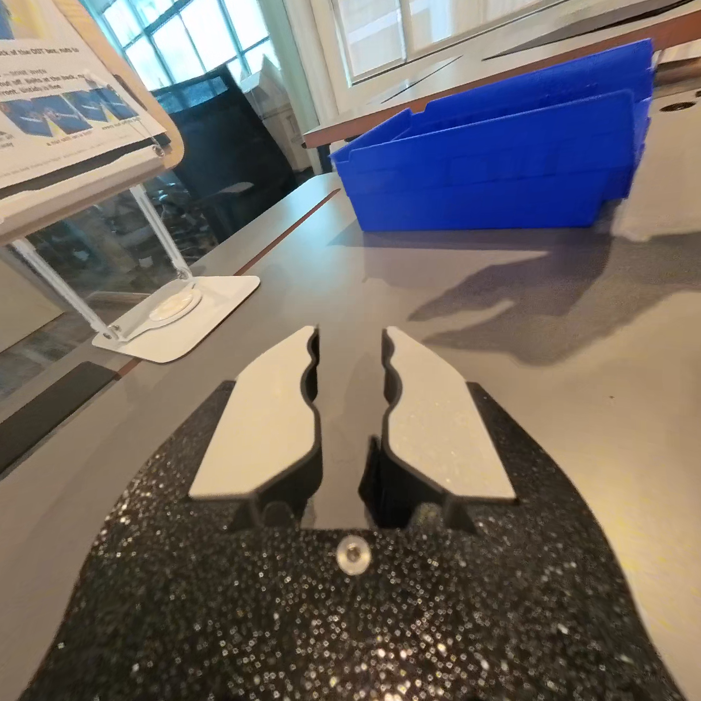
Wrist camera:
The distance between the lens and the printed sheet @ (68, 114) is 30.2 centimetres.
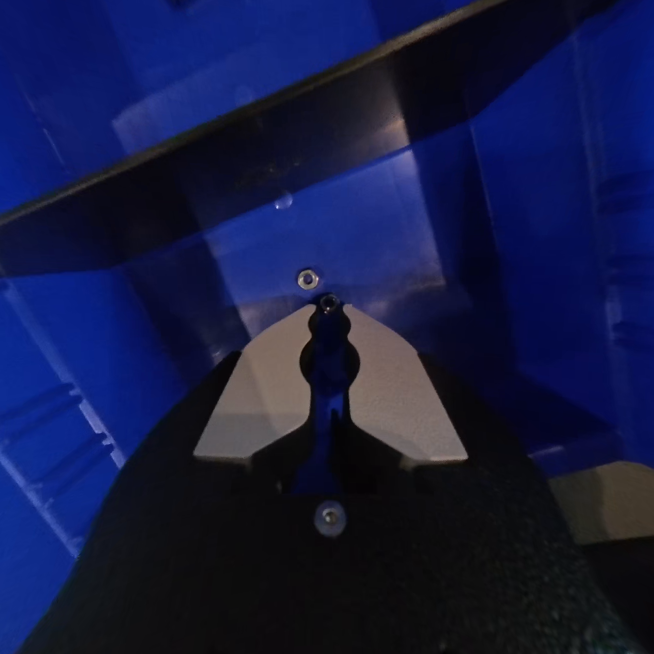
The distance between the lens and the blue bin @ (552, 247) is 10.7 centimetres.
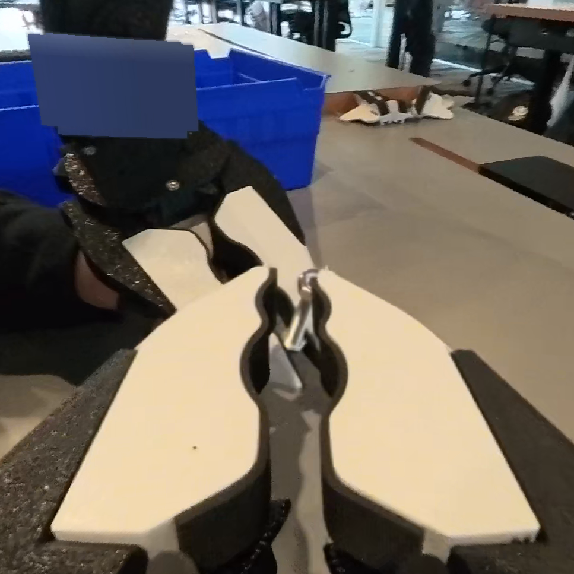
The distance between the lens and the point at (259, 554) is 17.4 centimetres.
